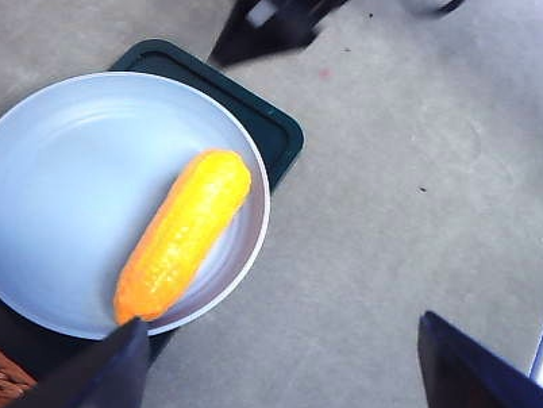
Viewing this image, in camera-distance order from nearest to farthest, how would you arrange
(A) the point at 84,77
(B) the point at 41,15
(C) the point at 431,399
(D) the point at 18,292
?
(C) the point at 431,399
(D) the point at 18,292
(A) the point at 84,77
(B) the point at 41,15

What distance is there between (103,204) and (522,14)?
0.464 meters

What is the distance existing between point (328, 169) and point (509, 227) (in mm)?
158

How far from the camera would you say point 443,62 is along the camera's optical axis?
1.899 feet

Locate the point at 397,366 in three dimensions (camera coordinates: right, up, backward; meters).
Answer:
(0.089, -0.115, -0.436)

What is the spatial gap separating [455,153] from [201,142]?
222 mm

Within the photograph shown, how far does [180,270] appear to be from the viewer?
398 mm

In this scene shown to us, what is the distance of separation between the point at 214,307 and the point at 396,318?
134 millimetres

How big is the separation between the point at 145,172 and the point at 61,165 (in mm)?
60

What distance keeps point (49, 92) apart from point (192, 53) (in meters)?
0.132

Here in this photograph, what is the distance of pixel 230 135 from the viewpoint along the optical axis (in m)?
0.473

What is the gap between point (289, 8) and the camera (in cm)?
36.8

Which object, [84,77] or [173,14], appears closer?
[84,77]

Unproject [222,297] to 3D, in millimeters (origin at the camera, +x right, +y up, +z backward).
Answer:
(-32, -61, -404)

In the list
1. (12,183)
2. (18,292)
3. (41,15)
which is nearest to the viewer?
(18,292)

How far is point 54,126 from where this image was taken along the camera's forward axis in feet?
1.520

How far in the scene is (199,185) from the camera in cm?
42.0

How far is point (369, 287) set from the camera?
461 mm

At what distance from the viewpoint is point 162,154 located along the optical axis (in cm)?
47.4

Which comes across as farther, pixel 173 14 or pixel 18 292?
pixel 173 14

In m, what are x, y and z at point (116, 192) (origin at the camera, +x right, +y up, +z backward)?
(-0.113, 0.009, -0.454)

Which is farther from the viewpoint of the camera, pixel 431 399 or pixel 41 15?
pixel 41 15

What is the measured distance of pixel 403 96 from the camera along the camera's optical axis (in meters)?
0.551
